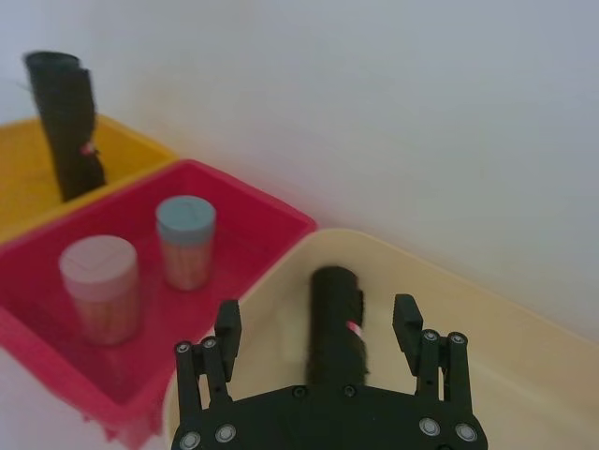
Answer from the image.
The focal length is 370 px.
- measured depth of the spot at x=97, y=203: 343 millimeters
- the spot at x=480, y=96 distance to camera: 286 millimeters
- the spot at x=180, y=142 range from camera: 483 millimeters
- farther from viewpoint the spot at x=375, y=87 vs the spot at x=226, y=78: the spot at x=226, y=78
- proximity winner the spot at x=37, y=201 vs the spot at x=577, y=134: the spot at x=577, y=134
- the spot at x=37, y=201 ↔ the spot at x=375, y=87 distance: 385 millimeters
